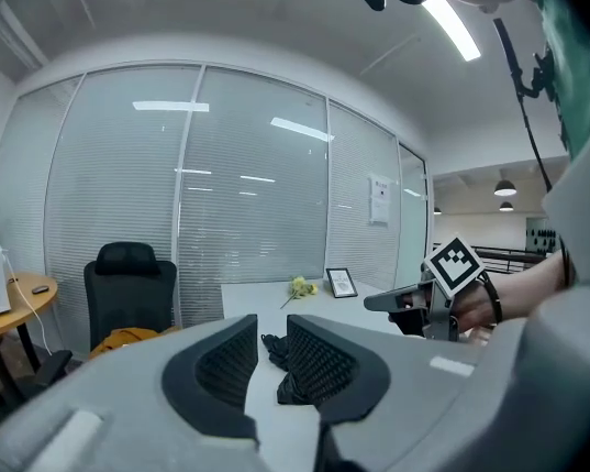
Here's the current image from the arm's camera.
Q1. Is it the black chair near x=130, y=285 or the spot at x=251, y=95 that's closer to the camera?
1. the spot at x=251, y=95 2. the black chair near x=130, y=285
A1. 2.

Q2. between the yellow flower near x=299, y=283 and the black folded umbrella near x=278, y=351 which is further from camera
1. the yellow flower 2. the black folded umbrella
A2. 1.

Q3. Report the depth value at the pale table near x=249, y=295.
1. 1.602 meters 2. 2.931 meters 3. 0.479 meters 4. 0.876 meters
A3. 4.

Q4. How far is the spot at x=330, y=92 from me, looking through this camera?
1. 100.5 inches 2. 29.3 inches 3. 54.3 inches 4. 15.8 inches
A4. 3.

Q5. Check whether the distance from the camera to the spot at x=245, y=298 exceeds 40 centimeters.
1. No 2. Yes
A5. 2.

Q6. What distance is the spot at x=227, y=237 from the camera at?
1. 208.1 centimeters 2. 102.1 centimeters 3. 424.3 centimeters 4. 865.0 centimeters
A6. 2.

